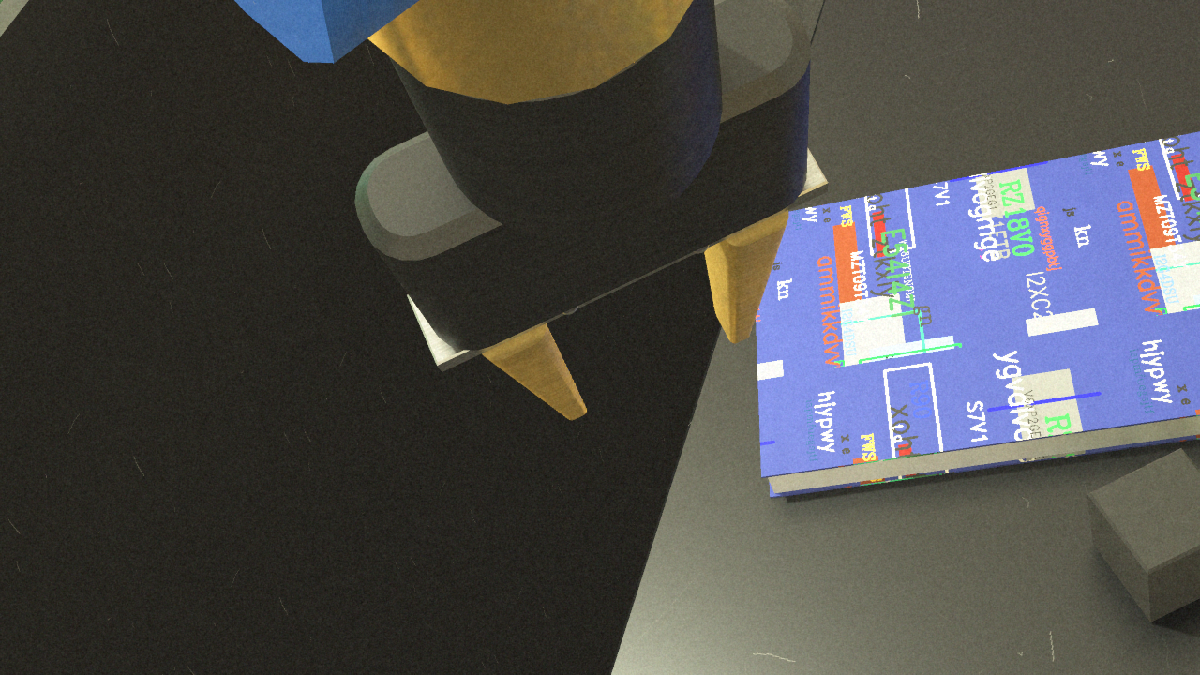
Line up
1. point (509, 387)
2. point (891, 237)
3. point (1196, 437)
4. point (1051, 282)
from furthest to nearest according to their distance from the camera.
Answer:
1. point (509, 387)
2. point (891, 237)
3. point (1051, 282)
4. point (1196, 437)

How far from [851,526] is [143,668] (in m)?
0.46

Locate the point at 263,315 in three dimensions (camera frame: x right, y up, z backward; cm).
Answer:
(-21.8, 1.4, -89.9)

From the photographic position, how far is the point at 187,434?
2.756 feet

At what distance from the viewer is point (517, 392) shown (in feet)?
3.98

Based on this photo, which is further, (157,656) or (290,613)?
(290,613)

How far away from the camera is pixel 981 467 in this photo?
0.56 m

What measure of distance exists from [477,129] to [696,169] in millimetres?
51

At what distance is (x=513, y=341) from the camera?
12.96 inches

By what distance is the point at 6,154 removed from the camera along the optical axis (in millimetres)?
710

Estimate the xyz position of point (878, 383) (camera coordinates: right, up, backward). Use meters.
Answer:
(0.118, -0.020, -0.588)

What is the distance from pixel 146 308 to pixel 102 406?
6.4 cm

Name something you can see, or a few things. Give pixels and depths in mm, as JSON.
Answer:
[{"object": "cube", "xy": [1152, 532], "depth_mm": 485}]

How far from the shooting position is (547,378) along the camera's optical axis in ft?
1.18

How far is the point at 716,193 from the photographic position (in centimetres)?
29.8

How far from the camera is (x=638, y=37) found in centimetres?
20.1

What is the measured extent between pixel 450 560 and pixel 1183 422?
697 mm

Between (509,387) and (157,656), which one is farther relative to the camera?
(509,387)
